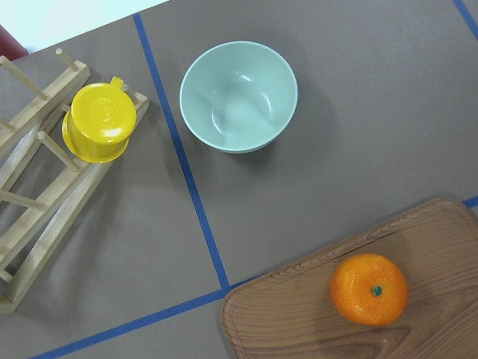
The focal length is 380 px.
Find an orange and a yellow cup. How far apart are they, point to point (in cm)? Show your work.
Orange: at (369, 289), depth ~ 36.7 cm
Yellow cup: at (100, 124), depth ~ 37.8 cm
Gap across the image ~ 30.6 cm
Depth gap = 37.8 - 36.7 = 1.1 cm
Distance = sqrt(gap across the image**2 + depth gap**2) = sqrt(30.6**2 + 1.1**2) = 30.6 cm
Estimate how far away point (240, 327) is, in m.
0.420
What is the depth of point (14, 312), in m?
0.467
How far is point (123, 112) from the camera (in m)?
0.387
